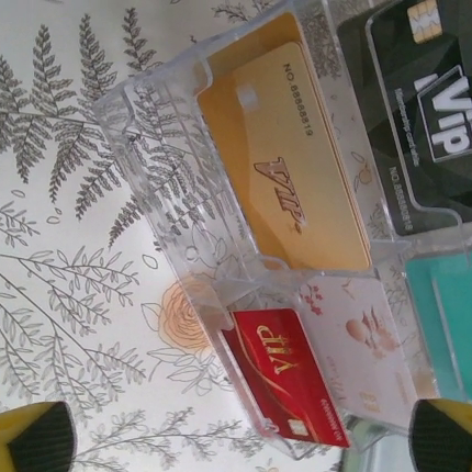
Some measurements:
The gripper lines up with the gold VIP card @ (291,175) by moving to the right.
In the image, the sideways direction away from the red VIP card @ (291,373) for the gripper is left.
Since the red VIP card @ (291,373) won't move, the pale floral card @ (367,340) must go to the left in the image to meet it.
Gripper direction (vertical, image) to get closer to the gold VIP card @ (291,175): up.
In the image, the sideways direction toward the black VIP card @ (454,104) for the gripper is right.
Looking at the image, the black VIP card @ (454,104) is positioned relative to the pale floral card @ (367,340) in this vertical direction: up.
